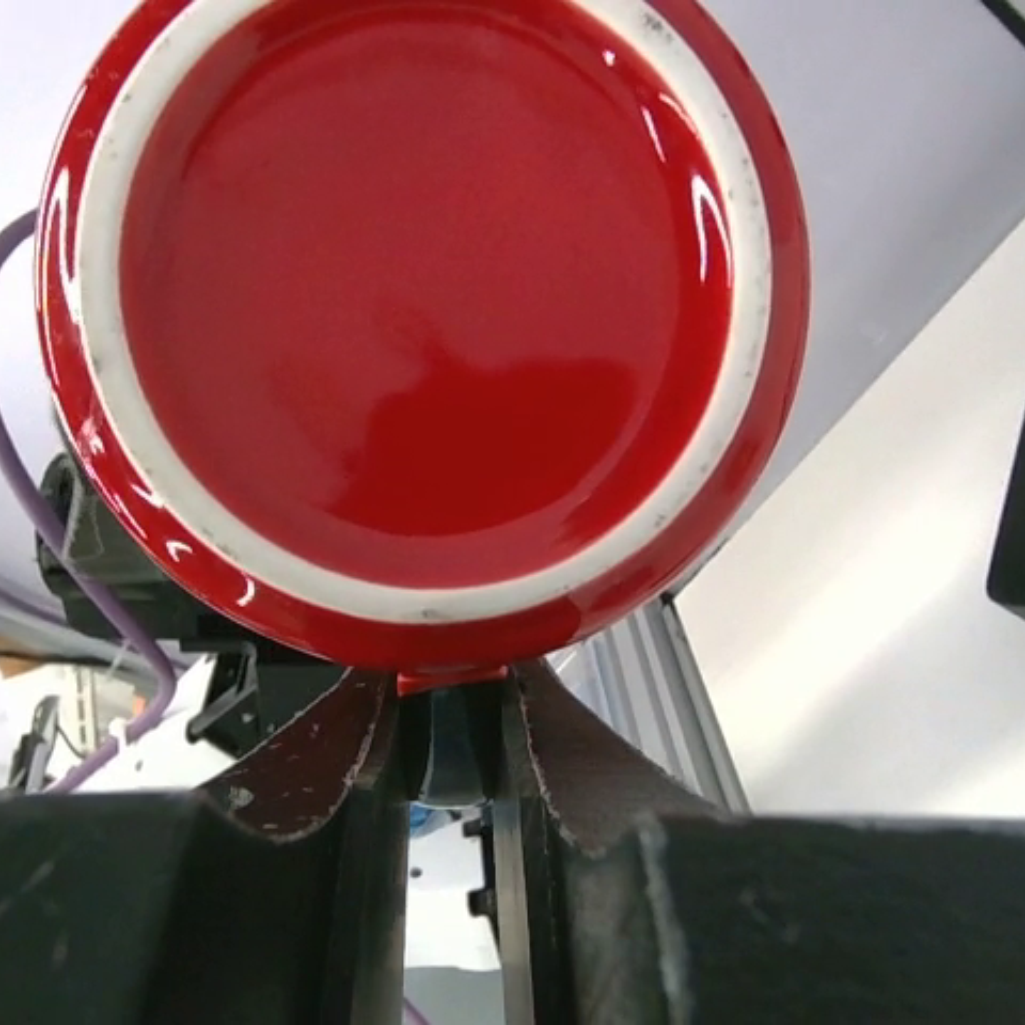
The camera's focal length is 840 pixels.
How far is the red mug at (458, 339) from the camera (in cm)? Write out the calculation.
Physical span ≈ 8.0 cm
Endpoints: (43, 339), (803, 339)
Span in the image = 803 − 43 = 760 px
Depth = focal length × physical span / span in the image = 840 × 8.0 / 760 = 8.8 cm
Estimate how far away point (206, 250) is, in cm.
8.8
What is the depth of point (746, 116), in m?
0.089
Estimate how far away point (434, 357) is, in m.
0.092
